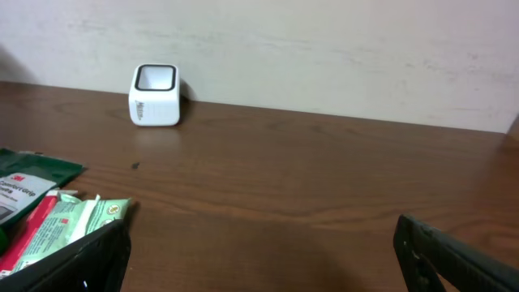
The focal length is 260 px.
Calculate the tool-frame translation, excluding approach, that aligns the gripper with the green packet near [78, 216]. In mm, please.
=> 185 to the left / 108 down
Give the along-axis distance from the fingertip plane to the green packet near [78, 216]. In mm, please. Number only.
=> 141
